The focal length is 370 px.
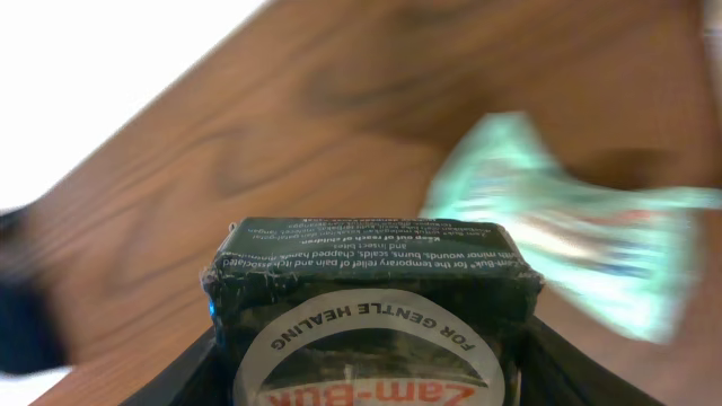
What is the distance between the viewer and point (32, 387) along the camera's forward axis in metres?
0.30

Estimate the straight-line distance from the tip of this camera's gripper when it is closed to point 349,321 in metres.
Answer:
0.03

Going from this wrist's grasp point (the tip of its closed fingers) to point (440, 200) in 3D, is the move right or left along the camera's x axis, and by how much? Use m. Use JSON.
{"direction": "right", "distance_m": 0.050}

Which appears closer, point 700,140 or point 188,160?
point 700,140

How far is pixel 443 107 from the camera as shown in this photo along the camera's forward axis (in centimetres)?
22.3

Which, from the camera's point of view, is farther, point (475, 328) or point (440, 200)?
point (440, 200)

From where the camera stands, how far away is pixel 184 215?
0.916 feet

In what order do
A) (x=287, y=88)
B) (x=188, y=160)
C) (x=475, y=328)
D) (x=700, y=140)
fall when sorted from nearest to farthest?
(x=475, y=328) → (x=700, y=140) → (x=287, y=88) → (x=188, y=160)

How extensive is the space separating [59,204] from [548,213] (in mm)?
389

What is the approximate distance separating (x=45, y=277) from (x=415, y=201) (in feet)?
1.10

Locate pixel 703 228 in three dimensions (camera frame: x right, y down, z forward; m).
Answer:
(0.174, 0.014, 0.183)

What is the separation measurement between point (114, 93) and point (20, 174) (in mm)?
108

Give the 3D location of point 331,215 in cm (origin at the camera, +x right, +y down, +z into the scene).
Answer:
(-1.8, 1.0, 24.4)

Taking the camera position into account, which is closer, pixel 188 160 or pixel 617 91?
pixel 617 91

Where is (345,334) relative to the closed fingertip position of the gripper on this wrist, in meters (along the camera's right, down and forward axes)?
(-0.002, -0.010, -0.028)

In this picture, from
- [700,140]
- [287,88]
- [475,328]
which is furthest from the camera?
[287,88]

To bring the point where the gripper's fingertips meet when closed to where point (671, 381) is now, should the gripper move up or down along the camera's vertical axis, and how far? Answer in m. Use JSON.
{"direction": "down", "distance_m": 0.058}

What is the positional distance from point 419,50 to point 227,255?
199 millimetres

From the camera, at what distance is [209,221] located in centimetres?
27.2

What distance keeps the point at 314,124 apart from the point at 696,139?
0.698 ft

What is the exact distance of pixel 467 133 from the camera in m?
0.22

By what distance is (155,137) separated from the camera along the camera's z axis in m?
0.29

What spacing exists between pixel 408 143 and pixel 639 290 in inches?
5.81

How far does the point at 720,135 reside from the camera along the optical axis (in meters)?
0.18

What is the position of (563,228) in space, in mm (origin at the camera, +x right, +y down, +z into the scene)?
(114, 15, 202)

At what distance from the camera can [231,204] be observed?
26.7 centimetres

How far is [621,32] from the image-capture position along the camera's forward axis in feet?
0.64
